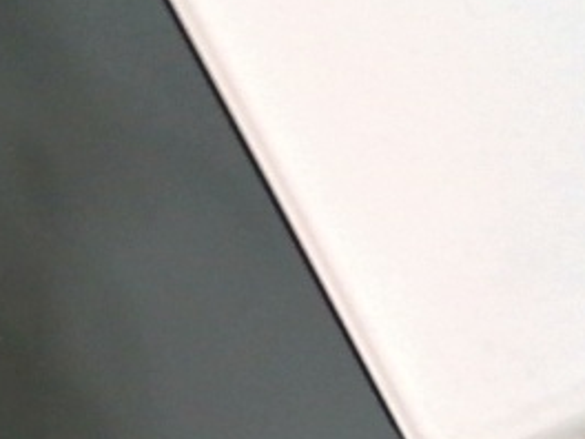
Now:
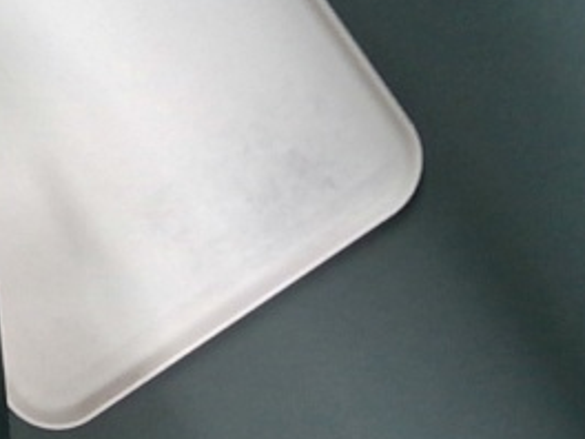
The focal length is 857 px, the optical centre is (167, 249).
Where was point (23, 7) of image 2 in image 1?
out of view
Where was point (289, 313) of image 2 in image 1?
out of view
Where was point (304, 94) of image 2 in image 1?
out of view
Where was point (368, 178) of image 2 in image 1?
out of view
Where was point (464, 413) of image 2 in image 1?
out of view
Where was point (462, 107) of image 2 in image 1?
out of view
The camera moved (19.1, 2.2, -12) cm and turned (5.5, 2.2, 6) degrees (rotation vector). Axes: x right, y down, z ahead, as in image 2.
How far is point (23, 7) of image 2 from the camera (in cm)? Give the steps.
In image 1: out of view, so can't triangulate
Depth ≈ 47.6 cm
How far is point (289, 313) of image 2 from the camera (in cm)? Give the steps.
In image 1: out of view, so can't triangulate
Depth ≈ 47.6 cm
